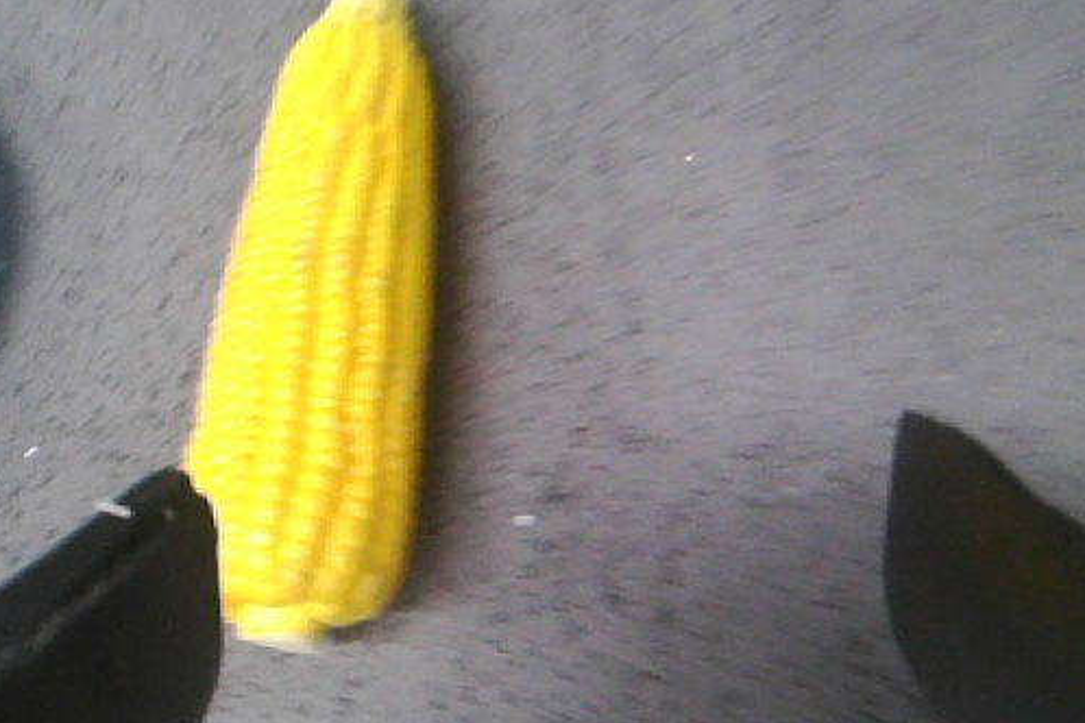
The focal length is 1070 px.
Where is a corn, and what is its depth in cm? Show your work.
Location: (306, 445)
Edge pixels: (221, 297), (428, 313)
Span in pixels = √((428 - 221)² + (313 - 297)²) = 208 px
Real span ≈ 4.8 cm
Distance = focal length · real span / span in pixels = 1070 · 4.8 / 208 = 24.7 cm
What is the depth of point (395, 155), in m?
0.270
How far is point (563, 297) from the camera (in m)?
0.286
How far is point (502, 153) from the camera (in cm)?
31.1
